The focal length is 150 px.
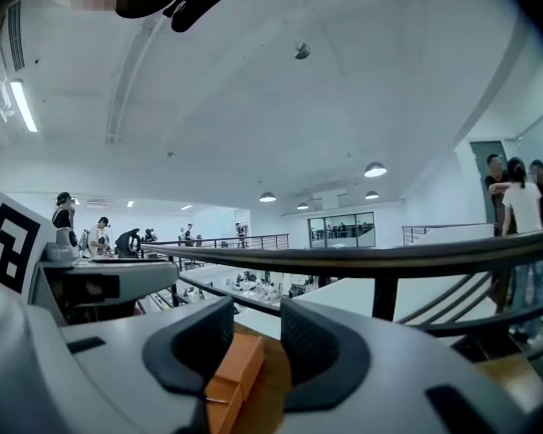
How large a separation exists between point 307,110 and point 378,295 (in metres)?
3.006

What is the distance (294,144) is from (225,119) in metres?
1.595

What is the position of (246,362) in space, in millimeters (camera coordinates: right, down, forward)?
(-48, 309, 240)

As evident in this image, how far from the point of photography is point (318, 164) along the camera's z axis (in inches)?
156.08

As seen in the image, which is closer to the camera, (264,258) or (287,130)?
(264,258)

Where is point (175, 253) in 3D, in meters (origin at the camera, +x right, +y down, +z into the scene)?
(-0.663, 0.250, 0.907)

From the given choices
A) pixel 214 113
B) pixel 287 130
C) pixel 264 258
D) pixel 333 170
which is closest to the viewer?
pixel 264 258

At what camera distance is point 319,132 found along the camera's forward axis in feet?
9.581

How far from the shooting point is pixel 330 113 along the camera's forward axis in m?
2.441

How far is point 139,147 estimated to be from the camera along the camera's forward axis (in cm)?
233.7

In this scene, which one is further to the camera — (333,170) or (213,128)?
(333,170)

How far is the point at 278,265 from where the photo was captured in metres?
0.465

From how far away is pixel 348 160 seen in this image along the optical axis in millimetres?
3737

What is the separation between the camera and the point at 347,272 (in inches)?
13.87

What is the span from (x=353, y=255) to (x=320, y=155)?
380.4 centimetres

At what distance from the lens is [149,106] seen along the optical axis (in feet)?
5.669

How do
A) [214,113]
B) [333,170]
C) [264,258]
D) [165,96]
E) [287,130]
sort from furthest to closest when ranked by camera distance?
[333,170] → [287,130] → [214,113] → [165,96] → [264,258]

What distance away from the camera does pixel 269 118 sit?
2572mm

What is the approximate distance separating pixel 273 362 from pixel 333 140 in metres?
3.769

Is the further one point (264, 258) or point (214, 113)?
point (214, 113)

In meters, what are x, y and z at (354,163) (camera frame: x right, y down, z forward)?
(2.301, -1.488, 3.834)

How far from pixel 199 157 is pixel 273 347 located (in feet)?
12.456

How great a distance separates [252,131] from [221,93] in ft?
3.243
